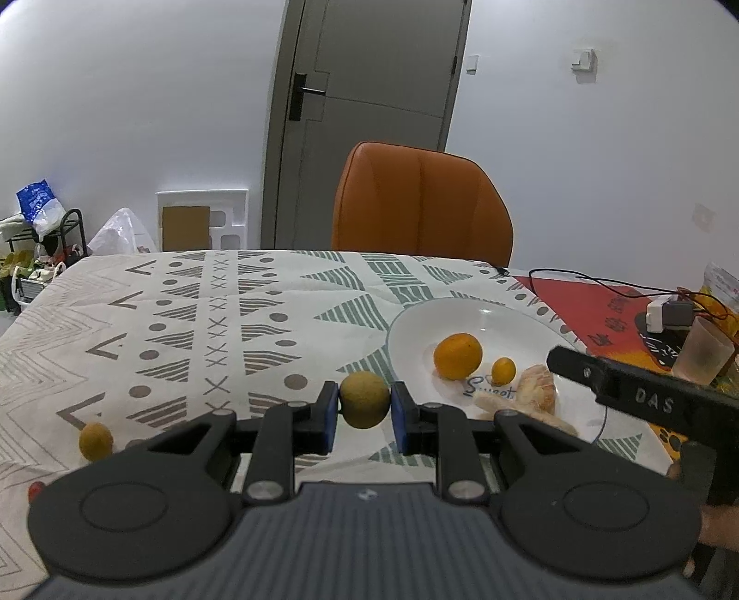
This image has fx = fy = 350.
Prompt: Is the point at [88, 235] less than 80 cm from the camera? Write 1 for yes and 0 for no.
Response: 0

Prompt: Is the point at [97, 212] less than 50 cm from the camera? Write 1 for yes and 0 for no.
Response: 0

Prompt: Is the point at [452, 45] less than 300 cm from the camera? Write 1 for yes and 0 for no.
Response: 1

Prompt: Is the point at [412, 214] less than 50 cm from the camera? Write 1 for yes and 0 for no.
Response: 0

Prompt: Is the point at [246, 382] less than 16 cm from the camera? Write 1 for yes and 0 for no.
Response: 0

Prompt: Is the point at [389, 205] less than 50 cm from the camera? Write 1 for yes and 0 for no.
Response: 0

